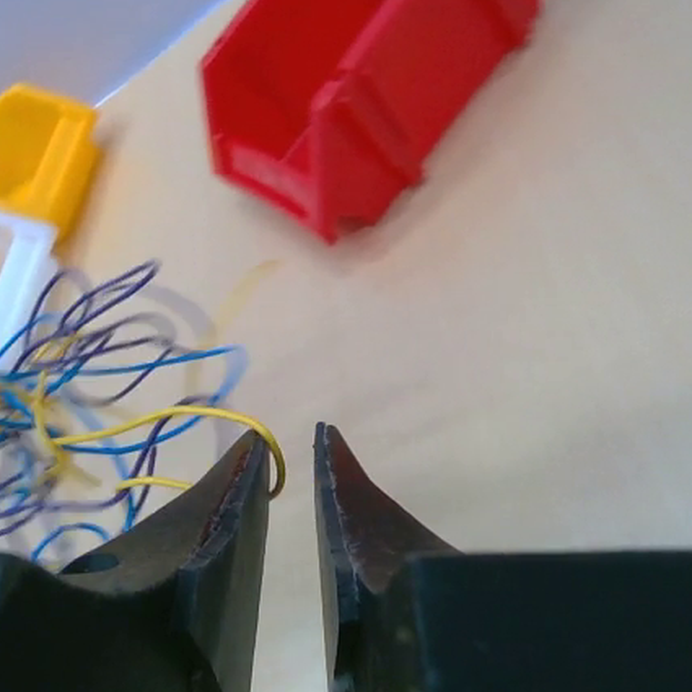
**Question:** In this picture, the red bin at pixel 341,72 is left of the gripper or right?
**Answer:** Confirmed: right.

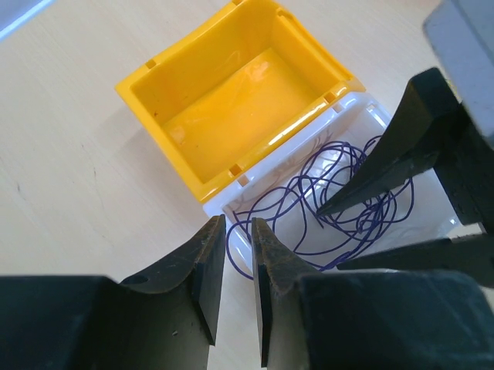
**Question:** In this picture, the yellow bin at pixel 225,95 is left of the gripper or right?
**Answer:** Confirmed: left.

